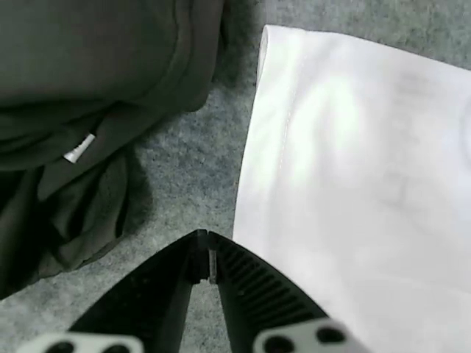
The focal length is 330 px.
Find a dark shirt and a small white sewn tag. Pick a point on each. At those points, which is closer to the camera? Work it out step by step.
Dark shirt: pixel (87, 44), depth ≈ 8.0 cm
Small white sewn tag: pixel (76, 149), depth ≈ 13.3 cm
Comparison: 8.0 < 13.3
Answer: dark shirt
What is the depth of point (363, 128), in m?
0.161
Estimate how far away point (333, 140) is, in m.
0.161
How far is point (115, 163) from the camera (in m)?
0.152
